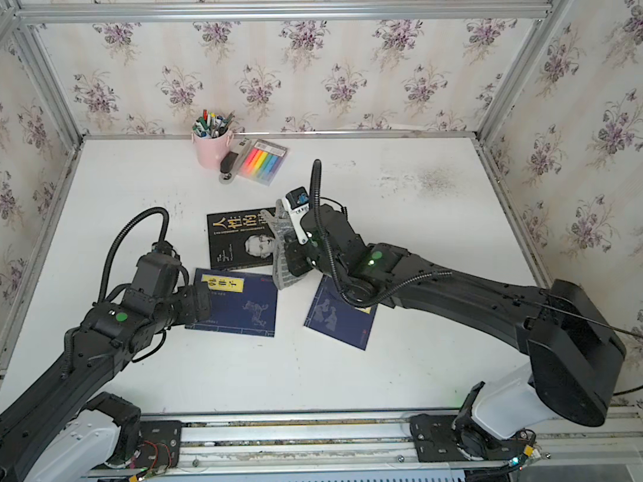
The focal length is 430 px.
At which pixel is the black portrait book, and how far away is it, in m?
(236, 238), 1.008 m
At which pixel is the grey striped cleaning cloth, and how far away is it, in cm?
(277, 221), 83.6 cm
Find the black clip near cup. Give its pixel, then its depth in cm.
(227, 162), 111.8 cm
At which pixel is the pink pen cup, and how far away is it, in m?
(208, 151), 1.126 m
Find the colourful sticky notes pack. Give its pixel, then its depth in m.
(261, 164), 1.158 m
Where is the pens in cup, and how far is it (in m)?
(211, 125), 1.124 m
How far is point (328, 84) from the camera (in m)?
1.18
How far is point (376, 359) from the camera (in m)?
0.85
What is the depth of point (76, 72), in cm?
111.5
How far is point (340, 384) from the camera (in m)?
0.82
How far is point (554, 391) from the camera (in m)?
0.46
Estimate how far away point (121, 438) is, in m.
0.64
